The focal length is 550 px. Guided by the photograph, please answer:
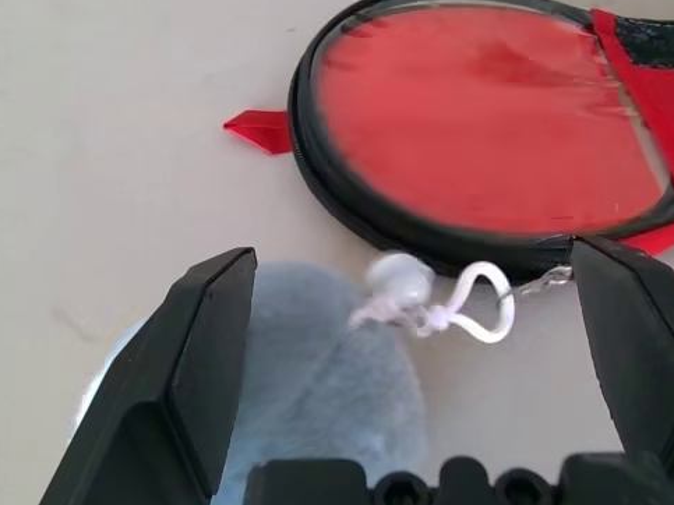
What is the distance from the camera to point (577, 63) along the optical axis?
0.287 meters

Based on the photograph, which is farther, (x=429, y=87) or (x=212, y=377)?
(x=429, y=87)

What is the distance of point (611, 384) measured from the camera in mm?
96

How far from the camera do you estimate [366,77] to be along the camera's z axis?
0.271 metres

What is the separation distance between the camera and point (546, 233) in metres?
0.224

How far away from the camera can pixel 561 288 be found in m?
0.225

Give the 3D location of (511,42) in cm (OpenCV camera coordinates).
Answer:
(9.6, -11.6, 29.4)

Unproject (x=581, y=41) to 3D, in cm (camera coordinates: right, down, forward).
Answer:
(13.6, -11.8, 29.5)

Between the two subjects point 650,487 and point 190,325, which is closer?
point 650,487

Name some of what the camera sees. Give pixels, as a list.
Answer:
- white cord (463, 307)

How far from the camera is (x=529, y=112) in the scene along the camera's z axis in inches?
10.49

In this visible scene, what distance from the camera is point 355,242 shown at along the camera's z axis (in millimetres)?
240

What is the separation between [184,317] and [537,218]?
0.178m

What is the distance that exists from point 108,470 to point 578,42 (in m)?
0.311

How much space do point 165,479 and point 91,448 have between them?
0.054 ft

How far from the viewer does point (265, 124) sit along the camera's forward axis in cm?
26.4

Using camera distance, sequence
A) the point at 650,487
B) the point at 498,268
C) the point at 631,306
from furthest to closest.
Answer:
the point at 498,268
the point at 631,306
the point at 650,487

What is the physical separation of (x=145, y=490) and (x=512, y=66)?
0.272 metres
